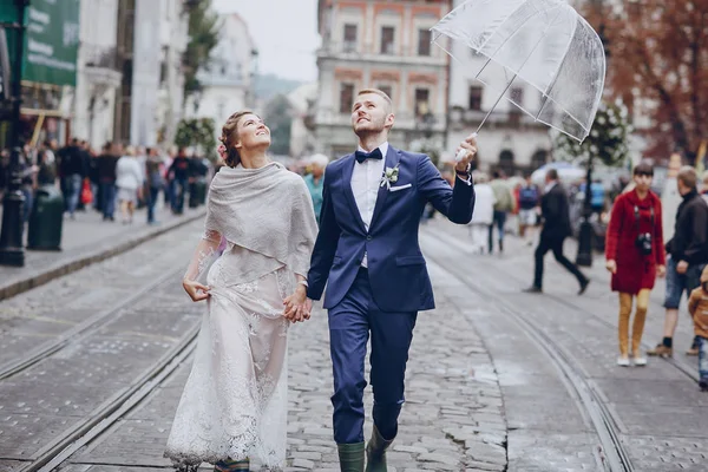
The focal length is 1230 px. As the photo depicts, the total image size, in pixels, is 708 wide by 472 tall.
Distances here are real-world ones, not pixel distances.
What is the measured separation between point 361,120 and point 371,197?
36cm

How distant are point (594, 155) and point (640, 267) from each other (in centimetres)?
1513

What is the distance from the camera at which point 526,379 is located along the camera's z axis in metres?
9.54

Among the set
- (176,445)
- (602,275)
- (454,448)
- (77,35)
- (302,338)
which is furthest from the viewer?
(77,35)

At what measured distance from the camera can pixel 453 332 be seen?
12133 millimetres

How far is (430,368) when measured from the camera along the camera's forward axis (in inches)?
383

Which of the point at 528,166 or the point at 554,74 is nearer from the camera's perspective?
the point at 554,74

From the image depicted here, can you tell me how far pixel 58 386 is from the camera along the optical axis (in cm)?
851

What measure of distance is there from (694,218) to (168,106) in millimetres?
52728

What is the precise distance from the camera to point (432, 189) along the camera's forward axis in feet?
18.8

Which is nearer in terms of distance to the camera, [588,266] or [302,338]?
[302,338]

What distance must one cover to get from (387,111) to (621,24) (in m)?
35.9

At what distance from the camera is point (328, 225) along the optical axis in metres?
5.84

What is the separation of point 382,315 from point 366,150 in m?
0.78

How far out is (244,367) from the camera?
5.63 m

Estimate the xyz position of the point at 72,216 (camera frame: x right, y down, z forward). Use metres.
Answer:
(-6.17, -0.43, 27.06)

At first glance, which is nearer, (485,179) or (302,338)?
(302,338)

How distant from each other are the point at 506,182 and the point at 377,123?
885 inches

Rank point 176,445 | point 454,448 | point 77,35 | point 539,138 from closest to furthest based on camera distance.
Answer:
point 176,445 → point 454,448 → point 77,35 → point 539,138

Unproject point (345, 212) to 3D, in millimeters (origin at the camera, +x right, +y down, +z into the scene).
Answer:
(-41, -106, 5688)

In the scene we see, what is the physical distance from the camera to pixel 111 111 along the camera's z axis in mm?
48938

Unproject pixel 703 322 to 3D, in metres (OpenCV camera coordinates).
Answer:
(2.63, 0.65, 9.26)

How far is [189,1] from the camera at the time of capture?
6600 cm
